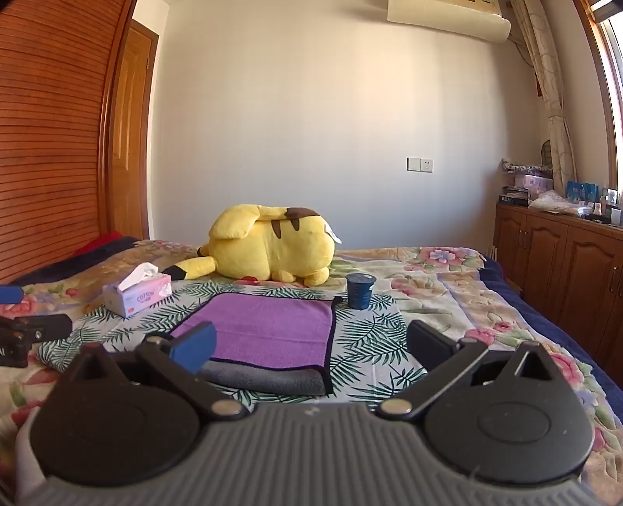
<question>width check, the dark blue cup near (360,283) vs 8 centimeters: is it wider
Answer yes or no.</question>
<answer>No.</answer>
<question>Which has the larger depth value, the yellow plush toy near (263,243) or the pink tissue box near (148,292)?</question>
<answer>It would be the yellow plush toy.</answer>
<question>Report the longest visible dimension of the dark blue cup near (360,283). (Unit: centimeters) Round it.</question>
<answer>I'd guess 8 centimeters.</answer>
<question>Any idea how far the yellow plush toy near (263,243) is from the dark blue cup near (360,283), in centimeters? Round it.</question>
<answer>I get 34 centimeters.</answer>
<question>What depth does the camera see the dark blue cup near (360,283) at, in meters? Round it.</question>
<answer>Depth: 0.60 meters.</answer>
